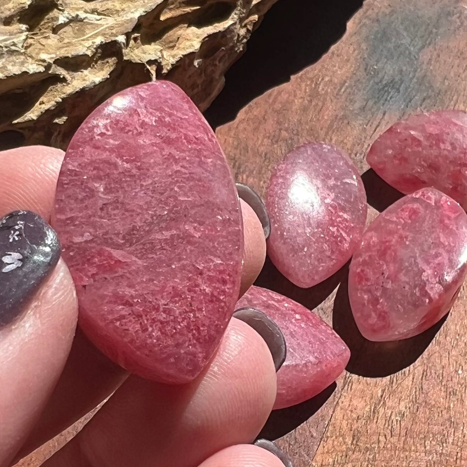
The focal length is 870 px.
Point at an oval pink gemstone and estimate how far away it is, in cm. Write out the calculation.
Pixel: (152, 231)
Edge pixels: (136, 86), (165, 381)
Span in the image = √((165 − 136)² + (381 − 86)²) = 296 px
Real span ≈ 4.2 cm
Depth = focal length × real span / span in the image = 870 × 4.2 / 296 = 12.3 cm
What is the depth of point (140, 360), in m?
0.121
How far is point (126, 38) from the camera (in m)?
0.170
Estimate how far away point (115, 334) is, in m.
0.121
